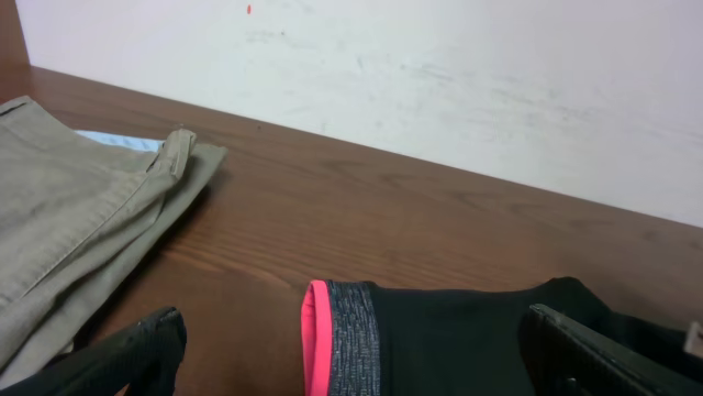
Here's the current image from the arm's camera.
- Length of the straight line joining the spot at pixel (589, 261) and the spot at pixel (338, 244)? [cm] Roughly is fine. Just the number.
= 34
- am i right that the spot at pixel (271, 113) is further from camera than the spot at pixel (133, 178)
True or false?
= True
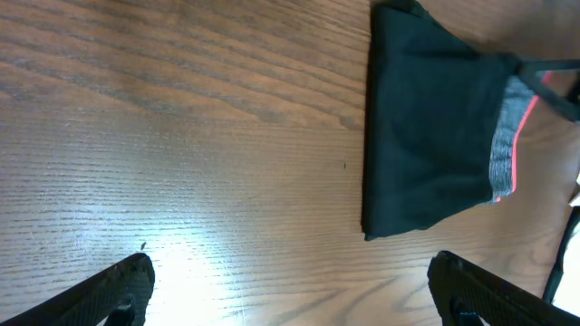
- Length of the straight line joining the spot at pixel (66, 69) and the spot at pixel (202, 224)? [cm] Roughly is fine. Just the number.
= 15
- am i right that the spot at pixel (62, 196) is further from camera than the spot at pixel (202, 224)
True or false?
= False
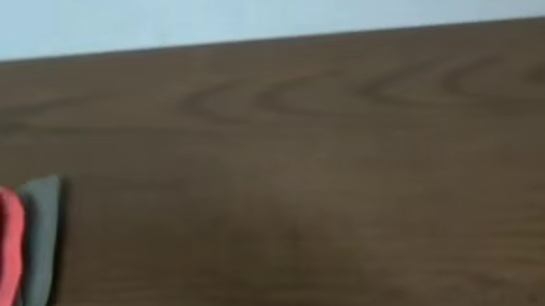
- Length of the straight line joining the spot at pixel (333, 237) and the spot at pixel (179, 29)? [cm] Roughly is fine. Just the number.
= 31
- am i right that the spot at pixel (333, 237) is further from camera than the spot at pixel (179, 29)
True or false?
= False
